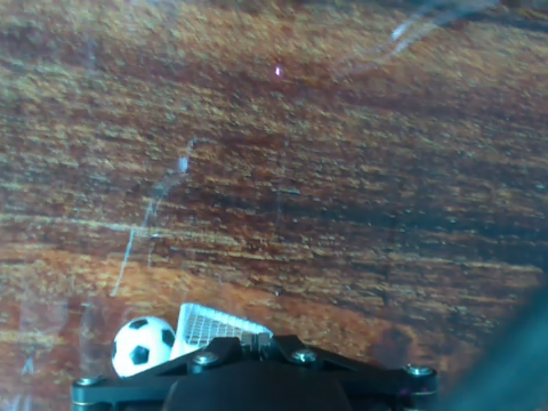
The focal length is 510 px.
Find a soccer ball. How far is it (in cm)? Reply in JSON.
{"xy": [145, 336], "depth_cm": 27.6}
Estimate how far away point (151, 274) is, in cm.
30.4
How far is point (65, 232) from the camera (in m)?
0.295
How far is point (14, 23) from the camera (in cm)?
28.1
